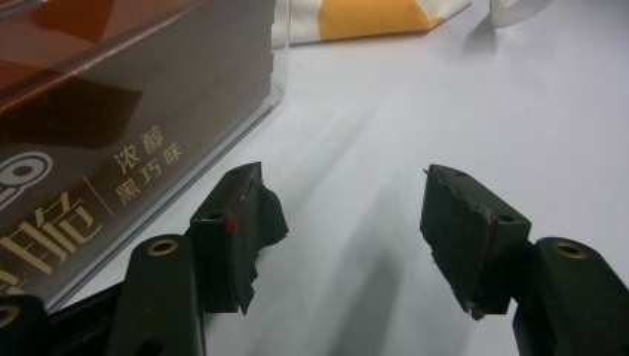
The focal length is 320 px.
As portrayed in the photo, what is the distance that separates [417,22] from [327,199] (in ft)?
0.442

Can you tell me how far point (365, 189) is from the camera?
0.139 m

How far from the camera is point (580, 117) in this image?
0.187 m

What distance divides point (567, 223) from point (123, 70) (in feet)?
0.584

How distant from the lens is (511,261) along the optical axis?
0.068 metres

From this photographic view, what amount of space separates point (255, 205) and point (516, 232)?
0.062 meters

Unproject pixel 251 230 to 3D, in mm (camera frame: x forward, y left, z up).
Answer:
(84, 16, -14)

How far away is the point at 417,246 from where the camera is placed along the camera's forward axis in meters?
0.127

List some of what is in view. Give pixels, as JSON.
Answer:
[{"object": "clear tray", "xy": [278, 82]}]

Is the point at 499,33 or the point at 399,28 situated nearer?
the point at 399,28

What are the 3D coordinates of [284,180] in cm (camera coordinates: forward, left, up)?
(13.6, 1.3, -0.1)

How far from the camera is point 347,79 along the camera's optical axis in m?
0.179

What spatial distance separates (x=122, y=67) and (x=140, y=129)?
0.063ft

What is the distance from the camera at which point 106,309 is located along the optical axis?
0.062 metres

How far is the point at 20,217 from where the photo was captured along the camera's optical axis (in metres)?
0.072

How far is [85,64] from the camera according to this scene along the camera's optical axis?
71 millimetres

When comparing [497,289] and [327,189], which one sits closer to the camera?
[497,289]

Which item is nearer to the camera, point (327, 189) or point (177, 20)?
point (177, 20)
